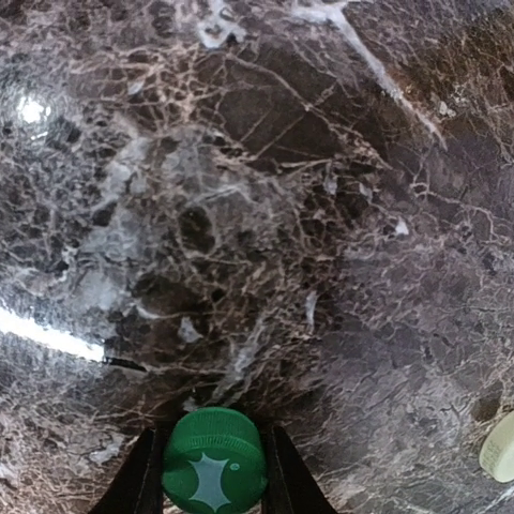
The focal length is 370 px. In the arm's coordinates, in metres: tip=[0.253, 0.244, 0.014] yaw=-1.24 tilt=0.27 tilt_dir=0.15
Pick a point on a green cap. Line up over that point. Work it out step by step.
Green cap: pixel (213, 462)
Going straight down, the gripper lands at: (214, 443)
Offset right in the picture ~ -0.002 m
Offset up in the picture ~ 0.005 m (measured parallel to the ground, though from here the point appears below the landing spot)
Picture right, in the arm's axes = (cos(yaw), sin(yaw)) = (cos(-1.24), sin(-1.24)) = (0.325, -0.946)
Picture up, in the arm's axes = (-sin(yaw), cos(yaw)) = (0.946, 0.325)
Move = offset right * picture right + offset up * picture up = -0.002 * (0.325, -0.946) + 0.005 * (0.946, 0.325) = (0.004, 0.004) m
New position = tip + move = (0.253, 0.244) + (0.004, 0.004) = (0.257, 0.248) m
Distance to move = sqrt(0.004**2 + 0.004**2) = 0.006 m
Lined up before moving (within 0.02 m)? 0.006 < 0.02, so yes
